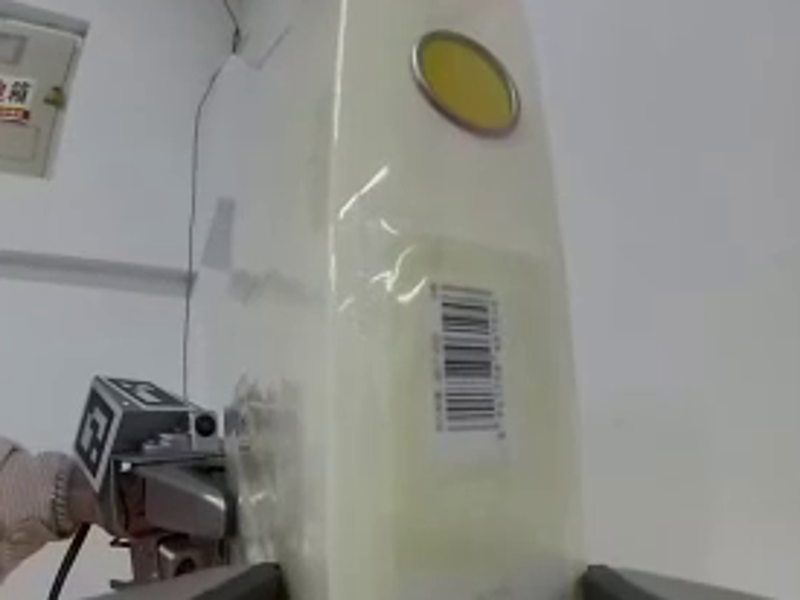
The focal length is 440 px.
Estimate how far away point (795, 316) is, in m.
0.35
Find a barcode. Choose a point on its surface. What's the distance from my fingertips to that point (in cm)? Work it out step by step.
Where the fingertips would meet: pixel (400, 544), depth ≈ 10.7 cm
Barcode: pixel (469, 359), depth ≈ 9.7 cm
Forward = object depth - fingertip depth = 9.7 - 10.7 = -1.0 cm
Right of the fingertips ≈ 1.6 cm
Down from the fingertips ≈ -4.8 cm
Total distance = √(forward² + right² + down²) = √((-1.0)² + 1.6² + (-4.8)²) = 5.2 cm
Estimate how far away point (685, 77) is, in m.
0.42
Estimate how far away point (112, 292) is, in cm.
87.3
